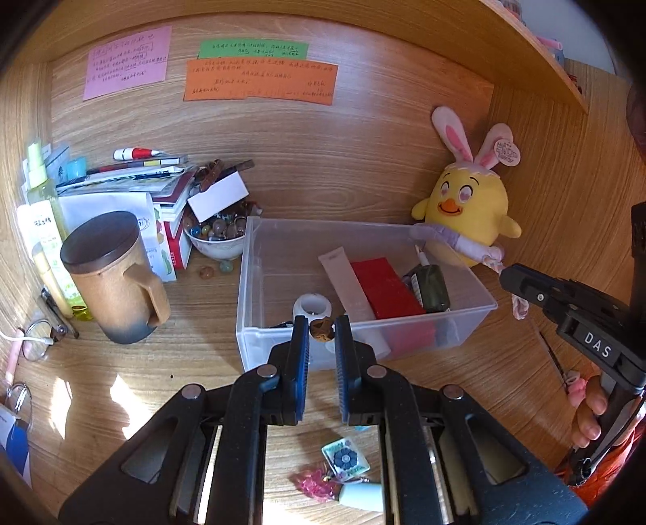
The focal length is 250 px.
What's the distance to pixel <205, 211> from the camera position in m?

That's 0.277 m.

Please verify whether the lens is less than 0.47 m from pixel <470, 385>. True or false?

True.

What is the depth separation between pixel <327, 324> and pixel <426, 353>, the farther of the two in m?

It's 0.118 m deeper.

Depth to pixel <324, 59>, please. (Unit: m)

I'd say 0.259 m.

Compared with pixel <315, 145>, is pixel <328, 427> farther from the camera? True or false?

False.

